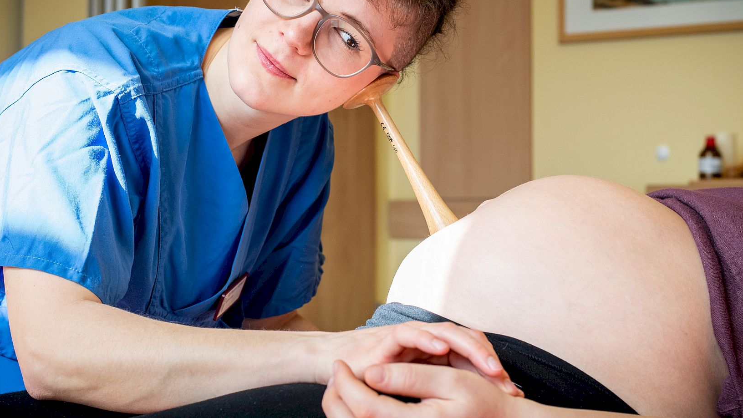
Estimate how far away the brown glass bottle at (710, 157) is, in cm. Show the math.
Edge pixels: (710, 135), (710, 178)
Physical size ≈ 20.6 cm
Size in pixels = 178 − 135 = 43 px
Focal length ≈ 670 px
Distance from the camera = focal length × physical size / size in pixels = 670 × 20.6 / 43 = 321.0 cm
